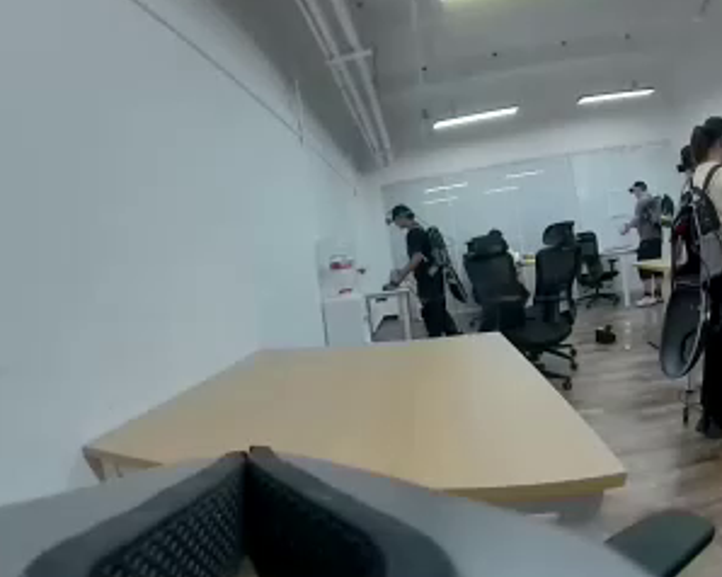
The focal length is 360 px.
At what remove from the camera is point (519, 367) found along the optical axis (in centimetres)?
98.9

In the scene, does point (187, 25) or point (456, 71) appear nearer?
point (187, 25)

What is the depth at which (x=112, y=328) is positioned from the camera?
0.756 meters

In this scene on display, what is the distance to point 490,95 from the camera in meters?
5.076

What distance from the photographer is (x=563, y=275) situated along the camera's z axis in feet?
9.116

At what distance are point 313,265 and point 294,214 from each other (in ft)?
1.425

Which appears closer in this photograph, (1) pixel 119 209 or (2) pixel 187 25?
(1) pixel 119 209

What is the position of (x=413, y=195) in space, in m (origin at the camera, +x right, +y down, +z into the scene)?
(0.790, -1.350, 5.398)

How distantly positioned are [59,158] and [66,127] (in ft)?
0.304

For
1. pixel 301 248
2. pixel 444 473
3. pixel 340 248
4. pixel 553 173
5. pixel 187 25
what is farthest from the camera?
pixel 553 173

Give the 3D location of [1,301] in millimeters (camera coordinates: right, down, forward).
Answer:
(-655, 36, 468)

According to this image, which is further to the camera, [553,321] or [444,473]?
[553,321]

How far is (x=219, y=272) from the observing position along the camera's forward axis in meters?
1.296

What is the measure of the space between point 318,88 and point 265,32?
1.304 metres

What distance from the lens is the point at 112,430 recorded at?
0.712 m

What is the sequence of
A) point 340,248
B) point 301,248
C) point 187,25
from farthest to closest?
point 340,248, point 301,248, point 187,25

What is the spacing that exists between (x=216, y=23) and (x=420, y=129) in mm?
4275

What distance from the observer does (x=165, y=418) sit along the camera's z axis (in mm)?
795

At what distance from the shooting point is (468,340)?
1.340 metres

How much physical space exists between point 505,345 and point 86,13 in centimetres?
163.2

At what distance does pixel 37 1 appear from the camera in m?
0.505

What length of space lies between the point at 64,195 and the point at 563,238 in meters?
3.013

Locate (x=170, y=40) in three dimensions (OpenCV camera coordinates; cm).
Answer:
(-66.5, -95.1, 107.3)
